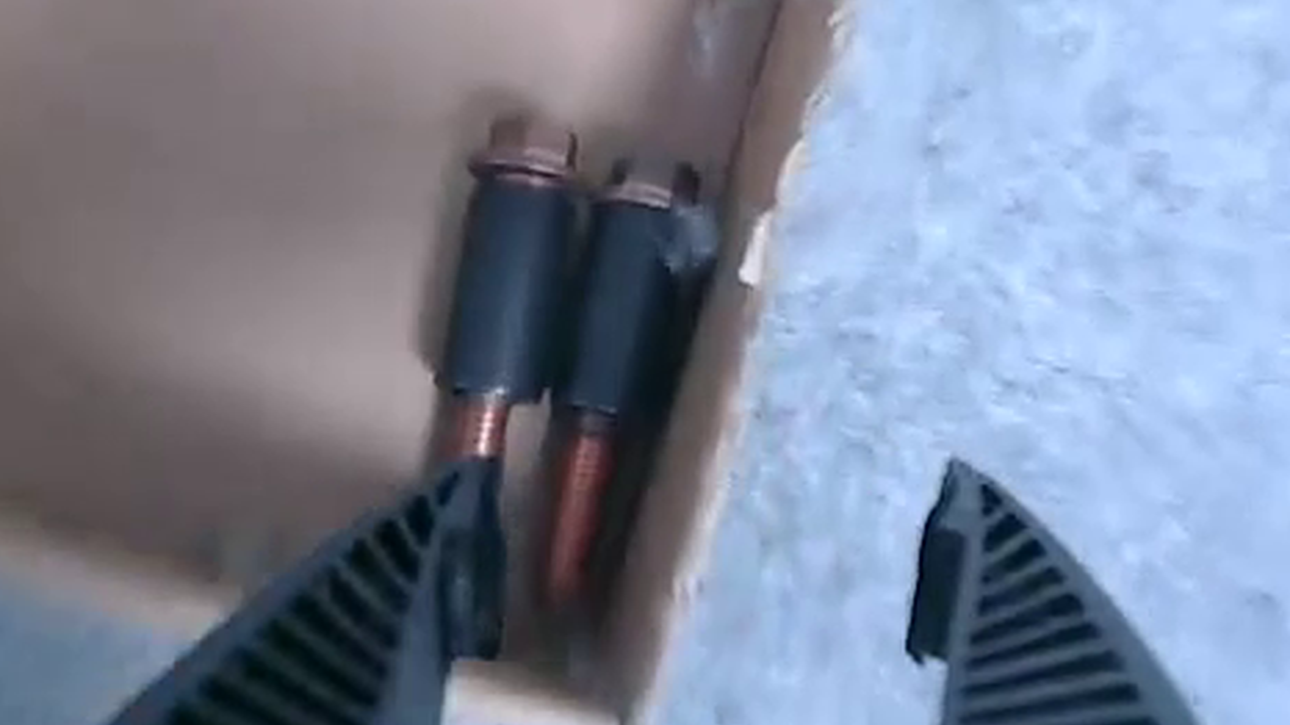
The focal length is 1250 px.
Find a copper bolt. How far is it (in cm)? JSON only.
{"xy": [588, 449], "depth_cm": 20.5}
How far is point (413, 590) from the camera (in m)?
0.106
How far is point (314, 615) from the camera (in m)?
0.103
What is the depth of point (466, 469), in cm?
12.1
